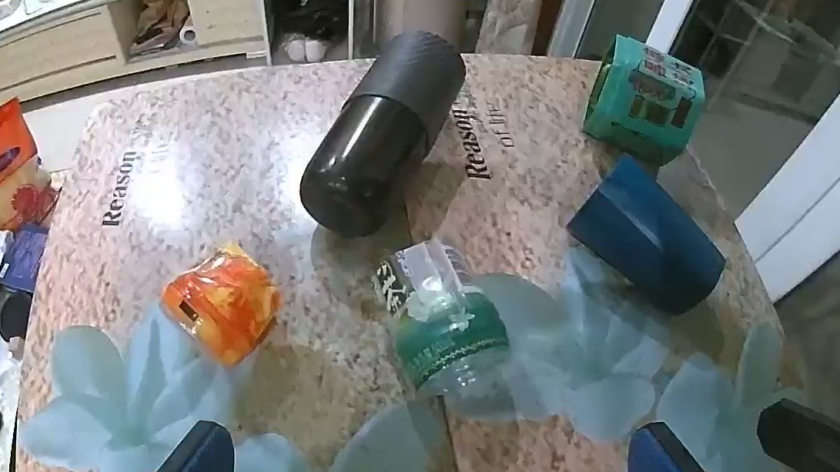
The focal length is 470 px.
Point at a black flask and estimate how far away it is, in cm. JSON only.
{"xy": [383, 145], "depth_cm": 31.1}
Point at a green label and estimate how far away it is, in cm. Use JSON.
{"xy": [445, 330], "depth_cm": 25.2}
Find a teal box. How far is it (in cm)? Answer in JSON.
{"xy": [645, 111], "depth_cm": 36.4}
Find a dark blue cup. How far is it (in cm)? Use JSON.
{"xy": [649, 246], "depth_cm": 31.2}
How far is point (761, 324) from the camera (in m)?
0.357
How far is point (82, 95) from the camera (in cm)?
141.1
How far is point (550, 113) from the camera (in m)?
0.444
